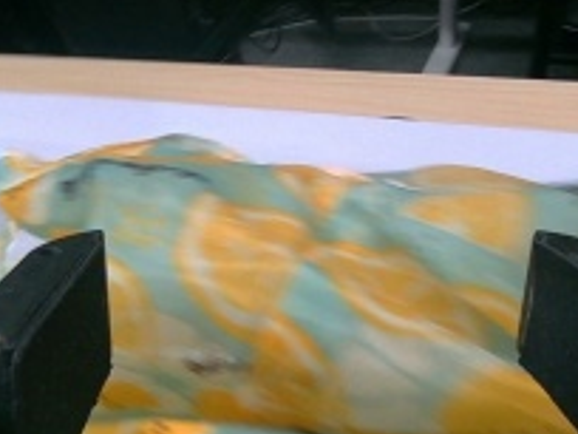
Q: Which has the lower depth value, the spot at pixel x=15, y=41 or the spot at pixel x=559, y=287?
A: the spot at pixel x=559, y=287
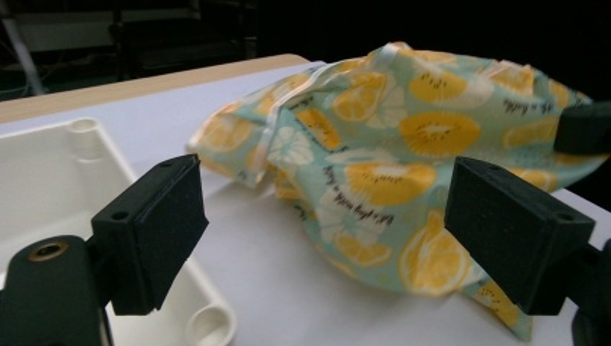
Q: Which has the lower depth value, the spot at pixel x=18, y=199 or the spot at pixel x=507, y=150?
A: the spot at pixel x=507, y=150
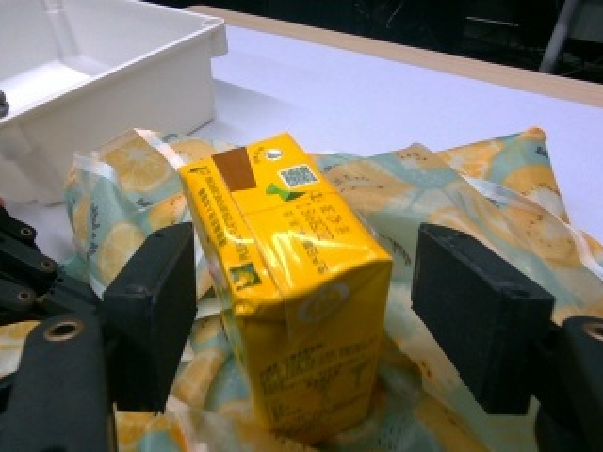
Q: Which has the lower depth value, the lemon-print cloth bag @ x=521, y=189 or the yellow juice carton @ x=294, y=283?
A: the yellow juice carton
